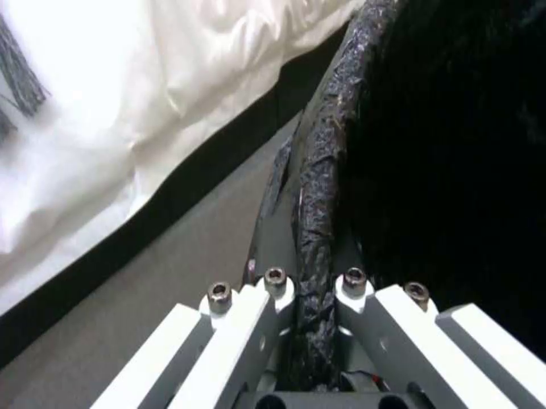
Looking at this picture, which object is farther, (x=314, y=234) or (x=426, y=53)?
(x=426, y=53)

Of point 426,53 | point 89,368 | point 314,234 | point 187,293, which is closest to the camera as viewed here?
point 314,234

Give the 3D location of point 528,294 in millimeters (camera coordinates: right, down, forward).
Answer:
(179, 46, 195)

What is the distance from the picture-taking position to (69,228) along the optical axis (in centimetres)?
26.1

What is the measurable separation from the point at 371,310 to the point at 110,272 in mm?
392

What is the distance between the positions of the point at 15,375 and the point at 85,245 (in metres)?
0.179

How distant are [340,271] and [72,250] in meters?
0.282

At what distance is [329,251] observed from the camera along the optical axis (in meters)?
0.092

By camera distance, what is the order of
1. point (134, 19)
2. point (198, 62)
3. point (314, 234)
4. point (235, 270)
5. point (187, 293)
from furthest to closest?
1. point (235, 270)
2. point (187, 293)
3. point (198, 62)
4. point (134, 19)
5. point (314, 234)

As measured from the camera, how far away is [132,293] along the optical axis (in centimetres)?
41.6

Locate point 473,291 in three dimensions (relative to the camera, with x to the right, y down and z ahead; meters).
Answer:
(0.152, 0.048, 0.211)

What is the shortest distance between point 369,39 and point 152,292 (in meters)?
0.431

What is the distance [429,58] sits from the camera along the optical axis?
0.511 ft

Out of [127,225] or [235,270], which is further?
[235,270]

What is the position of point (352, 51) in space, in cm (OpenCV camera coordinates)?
(3.2, -4.8, 11.3)

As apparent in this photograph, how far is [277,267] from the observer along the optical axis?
0.091 m

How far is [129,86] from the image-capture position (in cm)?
26.5

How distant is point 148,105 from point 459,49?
269 mm

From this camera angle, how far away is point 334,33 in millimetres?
639

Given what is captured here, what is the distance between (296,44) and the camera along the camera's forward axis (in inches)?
19.60

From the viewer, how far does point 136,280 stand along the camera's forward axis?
415 mm

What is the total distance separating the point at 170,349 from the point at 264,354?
26mm
